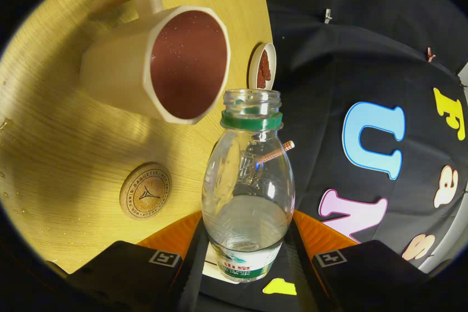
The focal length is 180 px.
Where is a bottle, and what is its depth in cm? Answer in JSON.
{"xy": [248, 183], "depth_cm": 9.3}
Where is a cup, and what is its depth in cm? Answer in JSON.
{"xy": [181, 55], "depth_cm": 12.0}
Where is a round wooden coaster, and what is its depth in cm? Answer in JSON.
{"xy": [145, 192], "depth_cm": 20.7}
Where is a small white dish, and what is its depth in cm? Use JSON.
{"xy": [265, 47], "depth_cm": 46.1}
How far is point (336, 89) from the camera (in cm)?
67.1
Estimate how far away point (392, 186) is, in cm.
51.7
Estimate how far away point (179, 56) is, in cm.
12.0
